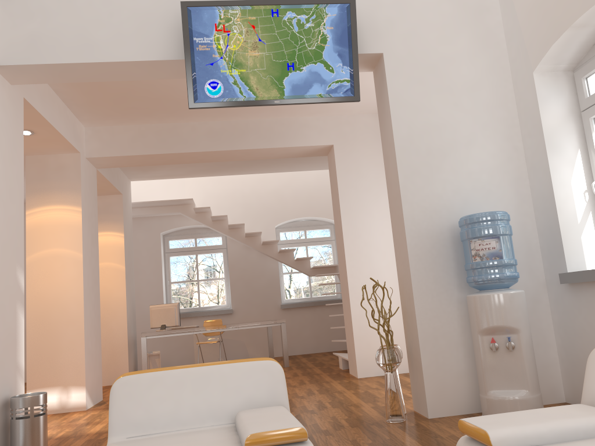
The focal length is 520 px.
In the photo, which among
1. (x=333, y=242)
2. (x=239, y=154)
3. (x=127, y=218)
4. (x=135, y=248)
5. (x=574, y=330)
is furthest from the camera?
(x=333, y=242)

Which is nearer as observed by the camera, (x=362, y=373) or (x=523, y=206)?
(x=523, y=206)

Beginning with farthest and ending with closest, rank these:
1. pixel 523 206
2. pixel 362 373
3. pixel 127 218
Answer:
pixel 127 218, pixel 362 373, pixel 523 206

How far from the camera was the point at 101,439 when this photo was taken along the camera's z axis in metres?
4.22

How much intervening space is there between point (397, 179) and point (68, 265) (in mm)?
3996

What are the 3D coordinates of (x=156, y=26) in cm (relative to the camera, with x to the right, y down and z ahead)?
(-116, -161, 422)

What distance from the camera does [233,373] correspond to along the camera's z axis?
275 centimetres

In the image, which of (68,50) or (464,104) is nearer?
(68,50)

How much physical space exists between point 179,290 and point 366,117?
7104 millimetres

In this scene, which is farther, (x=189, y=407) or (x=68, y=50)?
(x=68, y=50)

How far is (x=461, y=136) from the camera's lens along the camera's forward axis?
4337mm

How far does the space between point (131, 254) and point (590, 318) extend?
709 cm

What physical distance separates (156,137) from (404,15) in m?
3.50

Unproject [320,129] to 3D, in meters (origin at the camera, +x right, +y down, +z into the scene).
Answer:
(0.30, -1.23, 6.81)

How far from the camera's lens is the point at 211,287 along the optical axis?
40.2 feet

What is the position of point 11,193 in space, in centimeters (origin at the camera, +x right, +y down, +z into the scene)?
(-234, -24, 422)

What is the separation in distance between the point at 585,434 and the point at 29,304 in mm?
5735

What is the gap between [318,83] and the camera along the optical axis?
418 cm

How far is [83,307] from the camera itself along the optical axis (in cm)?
594

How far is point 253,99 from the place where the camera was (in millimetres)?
4127

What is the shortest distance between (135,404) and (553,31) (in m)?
3.83

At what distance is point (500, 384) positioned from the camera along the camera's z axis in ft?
12.0

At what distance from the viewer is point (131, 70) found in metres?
4.31
